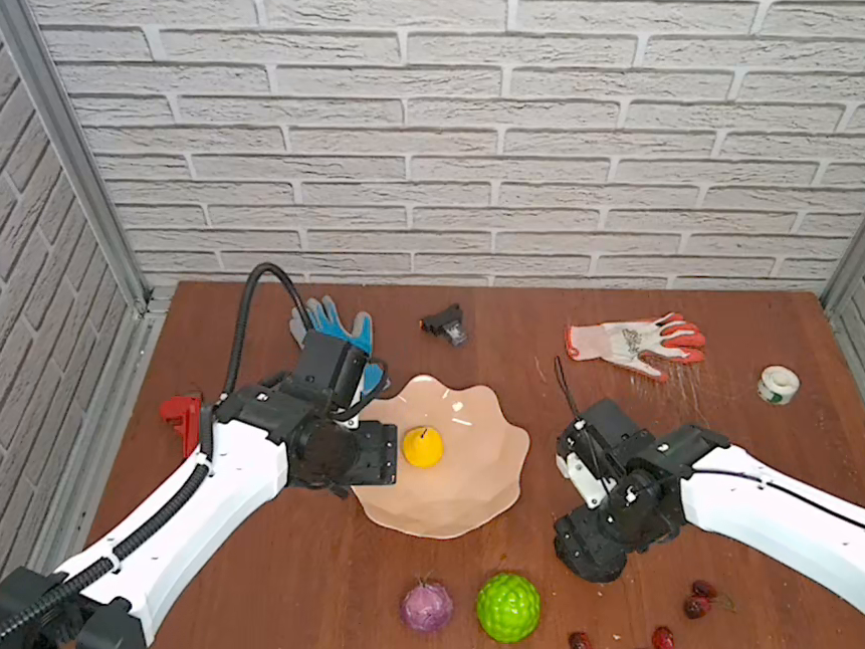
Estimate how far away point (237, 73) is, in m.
0.980
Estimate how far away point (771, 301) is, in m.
1.259
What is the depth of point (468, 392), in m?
1.044
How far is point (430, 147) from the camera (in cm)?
107.3
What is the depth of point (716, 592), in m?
0.909
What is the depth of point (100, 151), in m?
1.062
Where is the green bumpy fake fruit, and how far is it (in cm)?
(508, 606), 83.2 cm
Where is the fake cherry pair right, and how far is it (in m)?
(701, 594), 0.896 m
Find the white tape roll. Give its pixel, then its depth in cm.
(777, 383), 111.0 cm
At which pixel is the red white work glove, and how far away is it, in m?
(628, 345), 1.179 m
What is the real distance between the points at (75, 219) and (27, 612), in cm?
80.9
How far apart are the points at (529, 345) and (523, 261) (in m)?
0.154
